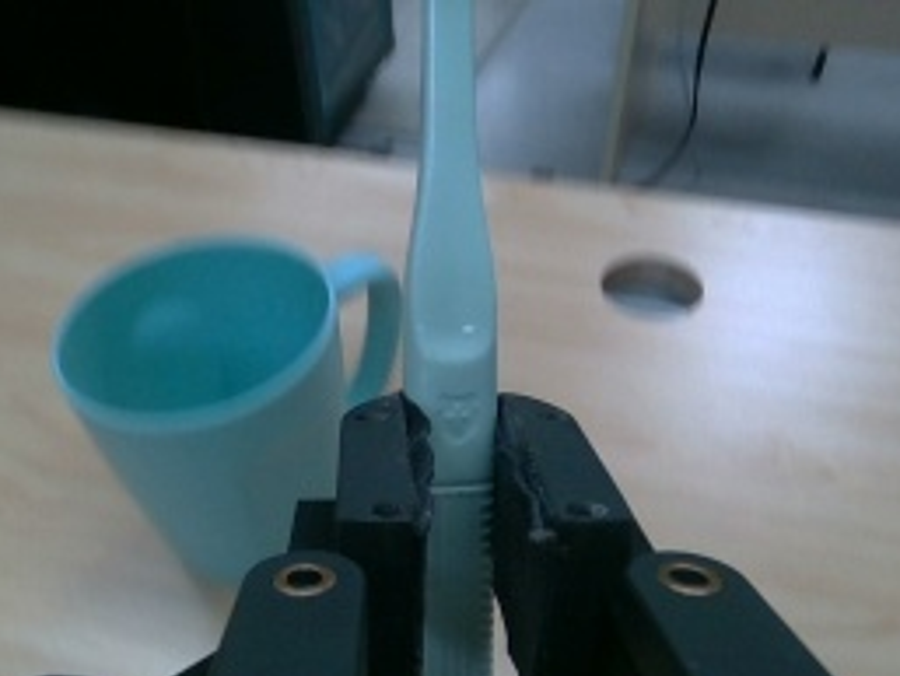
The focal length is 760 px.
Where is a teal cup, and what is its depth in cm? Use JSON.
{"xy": [208, 390], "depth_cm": 27.9}
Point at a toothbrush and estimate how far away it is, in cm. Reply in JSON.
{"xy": [450, 267], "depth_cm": 9.4}
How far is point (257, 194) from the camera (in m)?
0.465
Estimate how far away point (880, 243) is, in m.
0.389
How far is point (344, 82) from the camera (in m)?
1.913
